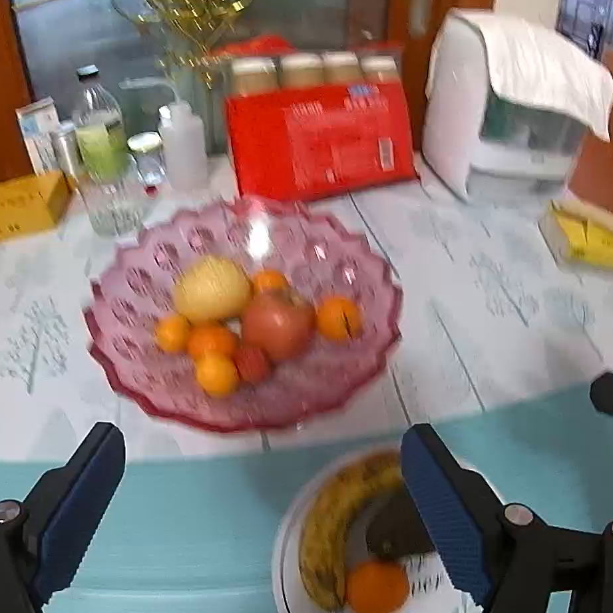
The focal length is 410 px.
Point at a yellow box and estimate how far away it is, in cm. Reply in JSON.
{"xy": [28, 204], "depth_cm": 50.0}
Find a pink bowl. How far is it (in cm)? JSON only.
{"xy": [321, 258], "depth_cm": 41.9}
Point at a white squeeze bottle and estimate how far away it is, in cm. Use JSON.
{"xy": [184, 129], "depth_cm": 51.7}
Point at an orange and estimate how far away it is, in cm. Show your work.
Location: (339, 321)
Edge pixels: (316, 319), (362, 319)
Apparent span = 362 - 316 = 46 px
Physical span ≈ 4.0 cm
Distance = focal length × physical span / apparent span = 410 × 4.0 / 46 = 35.7 cm
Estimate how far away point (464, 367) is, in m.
0.372
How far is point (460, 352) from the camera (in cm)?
38.4
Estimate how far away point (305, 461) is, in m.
0.318
